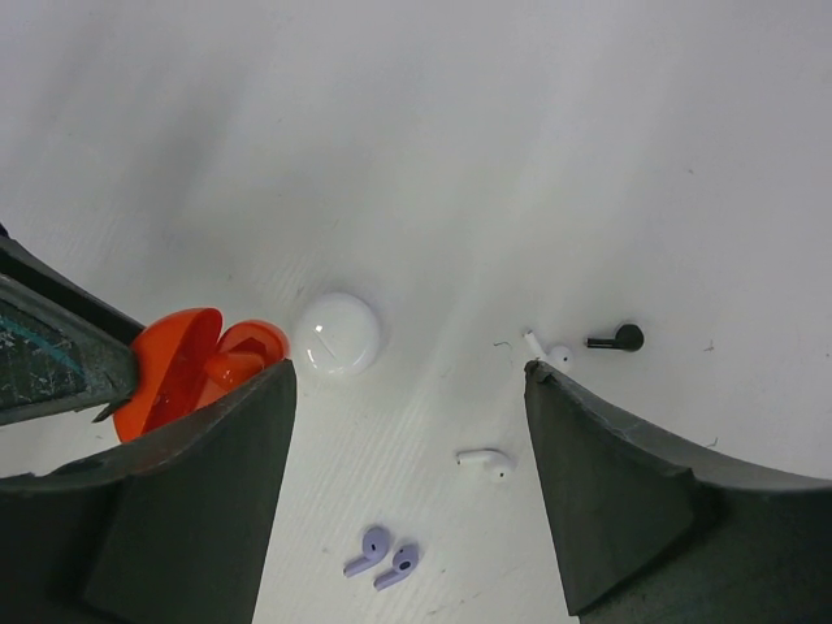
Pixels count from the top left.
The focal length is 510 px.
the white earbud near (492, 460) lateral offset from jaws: 46 millimeters right
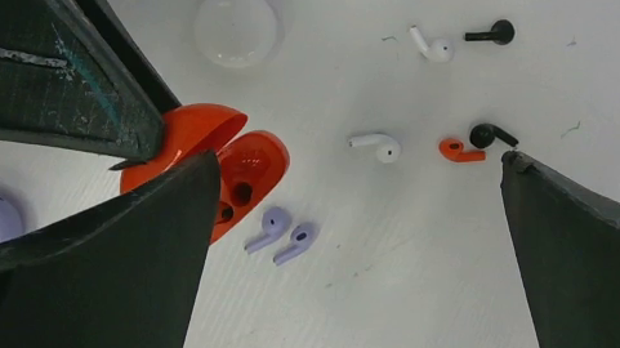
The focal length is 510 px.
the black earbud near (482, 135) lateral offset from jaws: 76 millimeters right
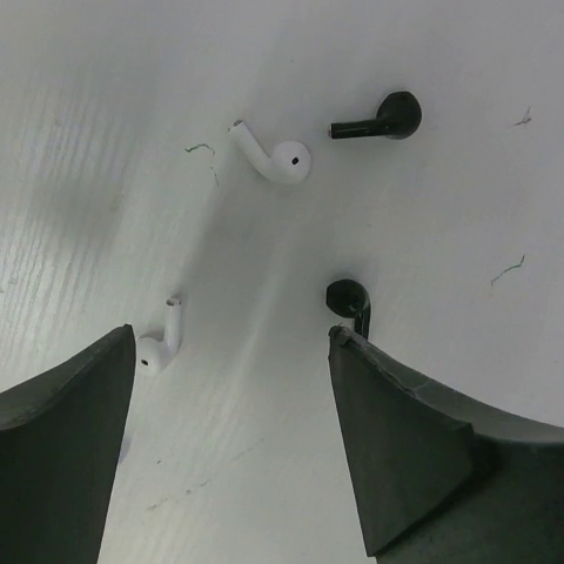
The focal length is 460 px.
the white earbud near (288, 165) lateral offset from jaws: 20 millimeters right
